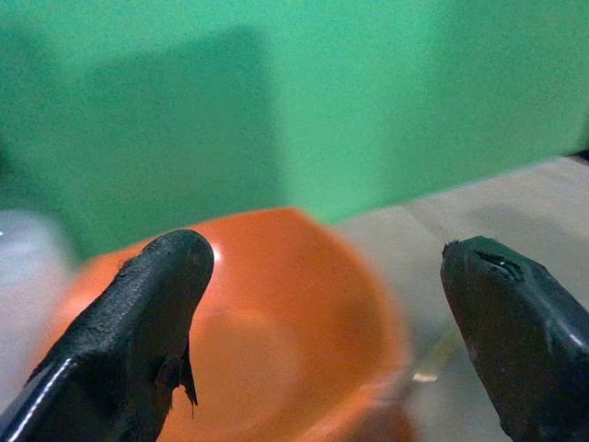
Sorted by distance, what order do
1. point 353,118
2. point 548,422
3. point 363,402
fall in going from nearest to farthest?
1. point 548,422
2. point 363,402
3. point 353,118

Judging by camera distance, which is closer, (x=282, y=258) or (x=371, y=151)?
(x=282, y=258)

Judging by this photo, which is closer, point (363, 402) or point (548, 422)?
point (548, 422)

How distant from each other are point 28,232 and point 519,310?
0.825 feet

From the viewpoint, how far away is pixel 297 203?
342 millimetres

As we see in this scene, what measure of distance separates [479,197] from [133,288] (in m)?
0.402

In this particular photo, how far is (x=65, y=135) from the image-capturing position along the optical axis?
25.2 cm

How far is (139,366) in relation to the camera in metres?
0.065

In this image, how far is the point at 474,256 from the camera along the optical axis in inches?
3.35

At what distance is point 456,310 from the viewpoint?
9.4 cm

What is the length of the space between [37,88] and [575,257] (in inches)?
16.58

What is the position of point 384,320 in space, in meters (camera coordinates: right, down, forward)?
(0.048, 0.057, 0.213)

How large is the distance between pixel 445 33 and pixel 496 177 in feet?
0.590

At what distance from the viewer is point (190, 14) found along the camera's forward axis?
23.9cm

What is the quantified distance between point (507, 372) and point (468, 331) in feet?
0.048

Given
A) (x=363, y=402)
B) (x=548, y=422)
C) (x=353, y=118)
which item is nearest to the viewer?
(x=548, y=422)

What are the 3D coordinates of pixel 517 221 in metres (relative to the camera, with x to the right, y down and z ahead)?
(0.212, 0.001, 0.363)

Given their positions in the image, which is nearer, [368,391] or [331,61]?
[368,391]

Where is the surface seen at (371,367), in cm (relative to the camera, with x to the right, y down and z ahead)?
(3.9, 7.9, 20.2)

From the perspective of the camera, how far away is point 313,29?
0.885 feet

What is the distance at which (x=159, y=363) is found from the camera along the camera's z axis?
0.071 meters

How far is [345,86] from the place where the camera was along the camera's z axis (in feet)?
0.986

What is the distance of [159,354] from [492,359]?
67 mm
